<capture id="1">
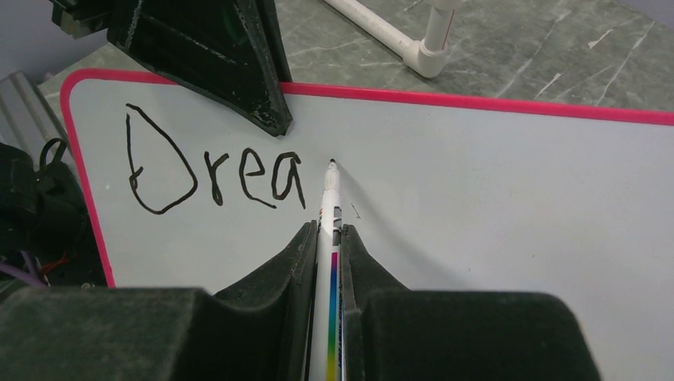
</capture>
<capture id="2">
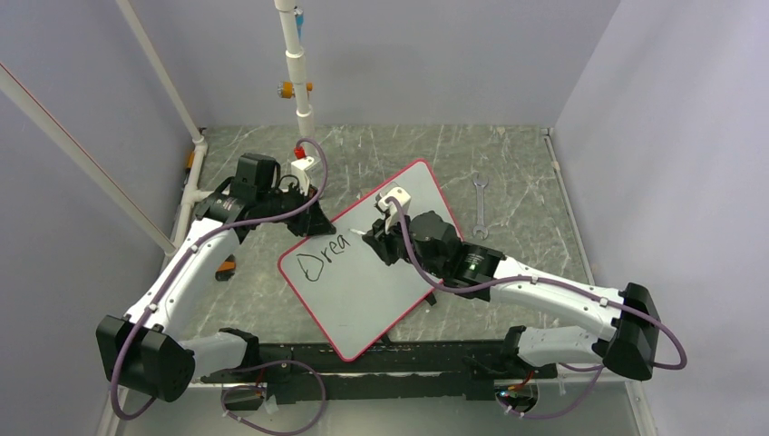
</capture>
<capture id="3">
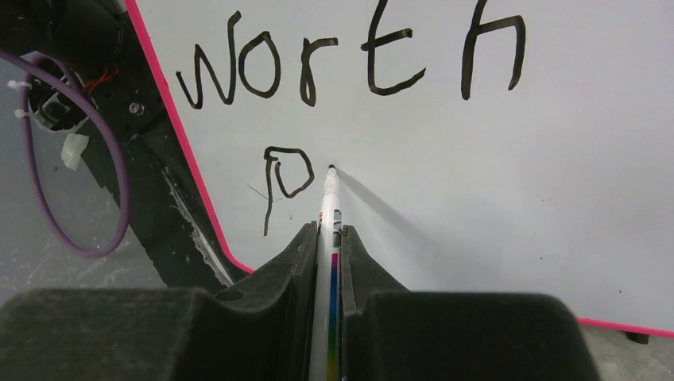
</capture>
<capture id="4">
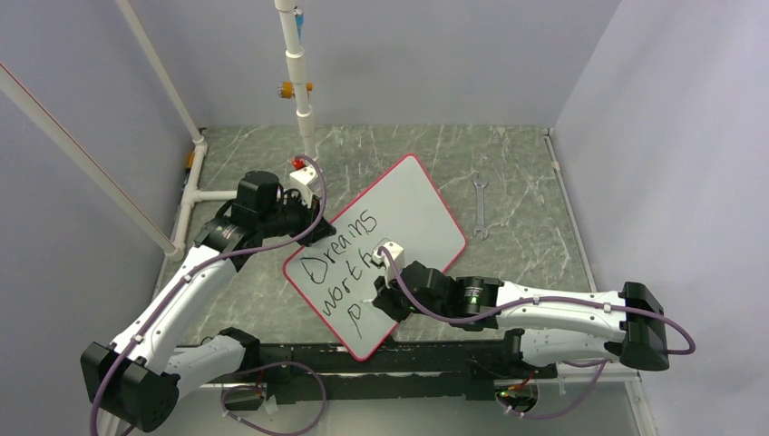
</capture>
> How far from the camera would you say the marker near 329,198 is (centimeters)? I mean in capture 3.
16.5cm
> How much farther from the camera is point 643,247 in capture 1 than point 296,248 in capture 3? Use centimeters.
7.0cm
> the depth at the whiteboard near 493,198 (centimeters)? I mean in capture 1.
18.7cm
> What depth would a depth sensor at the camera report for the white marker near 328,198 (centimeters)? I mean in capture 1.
15.9cm
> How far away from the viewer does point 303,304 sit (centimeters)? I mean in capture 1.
9.3cm
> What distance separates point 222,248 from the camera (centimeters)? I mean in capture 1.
22.4cm
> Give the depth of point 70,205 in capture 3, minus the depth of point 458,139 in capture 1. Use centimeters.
15.4cm
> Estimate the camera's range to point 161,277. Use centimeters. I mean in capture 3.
30.9cm
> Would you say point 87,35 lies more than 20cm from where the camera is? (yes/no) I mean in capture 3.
yes
